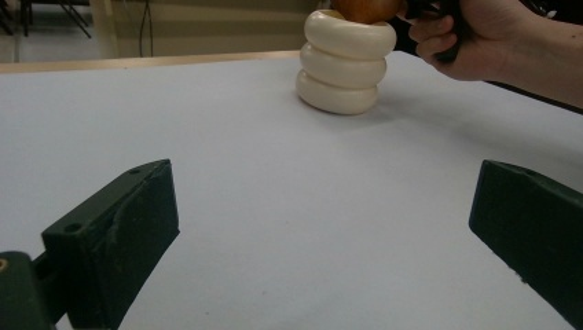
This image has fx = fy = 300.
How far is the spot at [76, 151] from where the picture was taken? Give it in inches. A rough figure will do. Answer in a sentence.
The spot at [76, 151] sits 9 inches from the camera.
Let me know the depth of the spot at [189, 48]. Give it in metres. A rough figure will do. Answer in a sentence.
The depth of the spot at [189, 48] is 1.50 metres.
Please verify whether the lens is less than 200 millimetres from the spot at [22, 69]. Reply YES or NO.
NO
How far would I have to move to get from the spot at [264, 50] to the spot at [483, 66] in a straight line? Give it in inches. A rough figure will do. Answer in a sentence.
distance from the spot at [264, 50] to the spot at [483, 66] is roughly 60 inches
